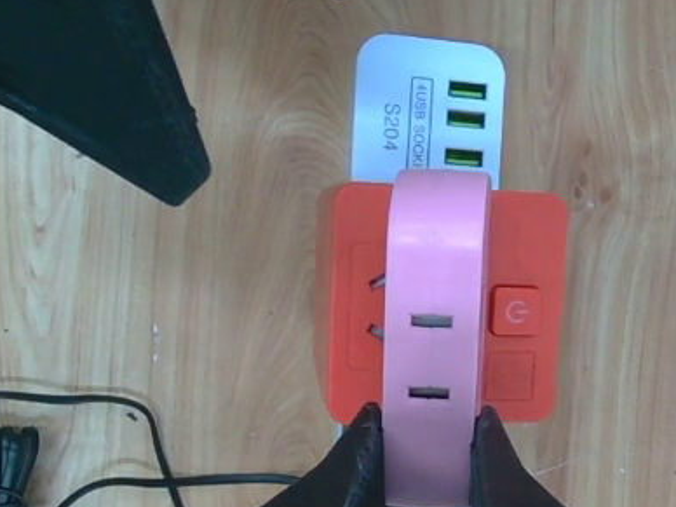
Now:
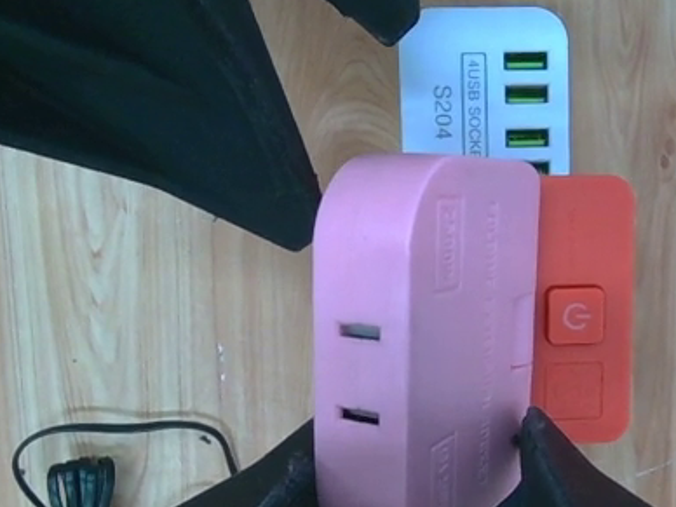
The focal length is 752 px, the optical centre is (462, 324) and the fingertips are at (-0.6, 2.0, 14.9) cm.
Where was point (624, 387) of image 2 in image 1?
[552, 375]
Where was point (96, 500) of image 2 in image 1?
[17, 469]
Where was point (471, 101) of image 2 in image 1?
[417, 120]
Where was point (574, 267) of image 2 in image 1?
[517, 270]
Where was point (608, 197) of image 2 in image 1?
[549, 213]
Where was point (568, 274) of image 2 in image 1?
[512, 275]
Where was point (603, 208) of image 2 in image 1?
[544, 221]
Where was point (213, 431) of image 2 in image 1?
[141, 408]
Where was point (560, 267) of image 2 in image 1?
[505, 269]
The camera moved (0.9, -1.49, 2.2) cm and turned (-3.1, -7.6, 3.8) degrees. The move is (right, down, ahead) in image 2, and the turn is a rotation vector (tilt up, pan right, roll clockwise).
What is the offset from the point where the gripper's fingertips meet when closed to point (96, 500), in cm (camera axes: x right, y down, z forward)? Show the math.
Match in image 1: (17, 469)
Lens distortion: small
Corrected for the turn = (17, 469) rotated by (3.1, 7.6, -3.8) degrees = (154, 443)
Disparity in x = 154 − 96 = 58 px
Pixels from centre = 154 − 462 = -308 px
Depth = (focal length × move right − pixels from centre × move ahead) / disparity = (752 × 0.9 − (-308) × 2.2) / 58 = (676.8 − (-677.6)) / 58 = 1354.4 / 58 = 23.4 cm
Right of the camera = (x − centre x) × depth / focal length = (96 − 462) × 23.4 / 752 = -11.4 cm
Down from the camera = (y − centre y) × depth / focal length = (500 − 324) × 23.4 / 752 = 5.5 cm
From the fingertips = (right, down, depth) − fingertips = (-11.4, 5.5, 23.4) − (-0.6, 2.0, 14.9) = (-10.8, 3.5, 8.5) cm
Is that point where the fingertips would close? no
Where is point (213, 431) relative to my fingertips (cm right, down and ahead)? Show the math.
Match in image 1: (141, 408)
Lens distortion: small
Corrected for the turn = (141, 408) rotated by (3.1, 7.6, -3.8) degrees = (259, 381)
Disparity in y = 381 − 431 = -50 px
Pixels from centre = 381 − 324 = 57 px
Depth = (focal length × move down − pixels from centre × move ahead) / disparity = (752 × (-1.49) − 57 × 2.2) / (-50) = (-1120.48 − 125.4) / (-50) = -1245.88 / (-50) = 24.9 cm
Right of the camera = (x − centre x) × depth / focal length = (213 − 462) × 24.9 / 752 = -8.2 cm
Down from the camera = (y − centre y) × depth / focal length = (431 − 324) × 24.9 / 752 = 3.5 cm
From the fingertips = (right, down, depth) − fingertips = (-8.2, 3.5, 24.9) − (-0.6, 2.0, 14.9) = (-7.6, 1.5, 10.0) cm
Is that point where the fingertips would close? no
